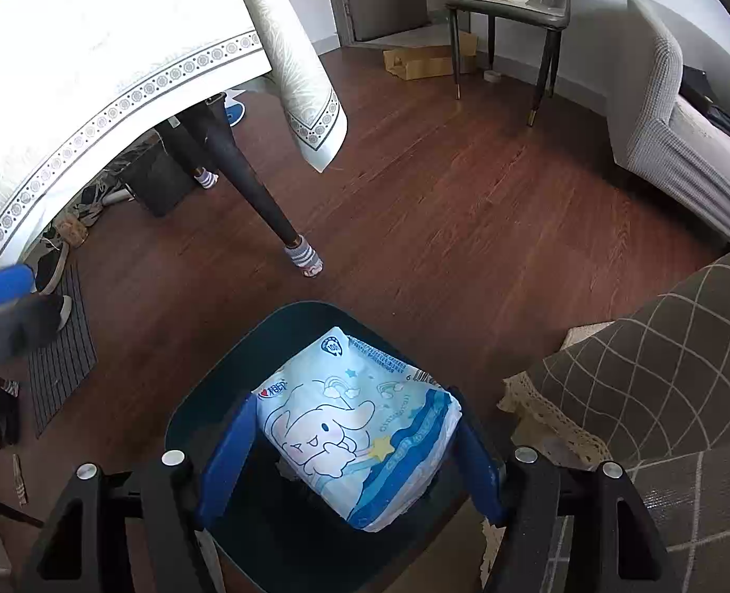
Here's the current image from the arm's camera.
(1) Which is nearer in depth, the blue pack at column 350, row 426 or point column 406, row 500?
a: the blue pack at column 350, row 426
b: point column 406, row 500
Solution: b
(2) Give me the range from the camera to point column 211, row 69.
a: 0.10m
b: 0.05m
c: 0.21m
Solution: c
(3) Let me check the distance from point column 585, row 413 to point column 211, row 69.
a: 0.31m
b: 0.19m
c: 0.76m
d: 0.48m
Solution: d
